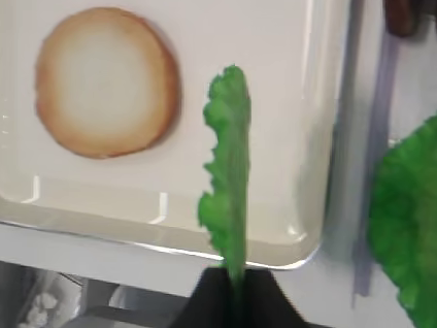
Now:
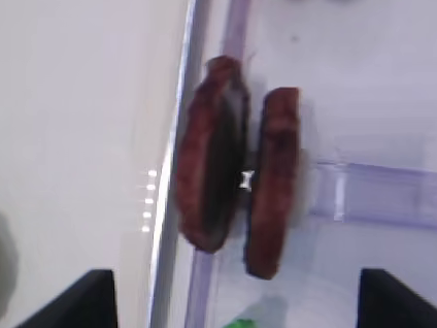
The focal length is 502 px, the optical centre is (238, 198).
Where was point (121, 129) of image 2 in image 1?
out of view
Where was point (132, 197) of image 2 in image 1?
[319, 10]
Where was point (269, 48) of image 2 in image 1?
out of view
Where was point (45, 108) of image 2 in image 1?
out of view
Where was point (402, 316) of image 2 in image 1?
on the gripper
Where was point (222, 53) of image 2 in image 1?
out of view
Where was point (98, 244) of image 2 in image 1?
[285, 59]
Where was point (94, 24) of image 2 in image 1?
out of view
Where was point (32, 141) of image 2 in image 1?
out of view
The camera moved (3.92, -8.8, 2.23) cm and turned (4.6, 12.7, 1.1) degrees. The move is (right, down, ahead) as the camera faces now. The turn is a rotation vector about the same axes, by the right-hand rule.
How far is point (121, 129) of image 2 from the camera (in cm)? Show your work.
Same point in image 1: out of view, so can't triangulate
Depth ≈ 29.2 cm
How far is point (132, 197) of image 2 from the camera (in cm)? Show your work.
Same point in image 1: (319, 10)
Lens distortion: small
With the camera's turn undone = (319, 10) rotated by (-4.6, -12.7, -1.1) degrees = (203, 56)
Shift in y = 56 - 197 = -141 px
Pixels from centre = 56 - 198 = -142 px
Depth = (focal length × move down - pixels from centre × move ahead) / shift = (502 × (-8.8) - (-142) × 2.23) / (-141) = (-4417.6 - (-316.66)) / (-141) = -4100.94 / (-141) = 29.1 cm
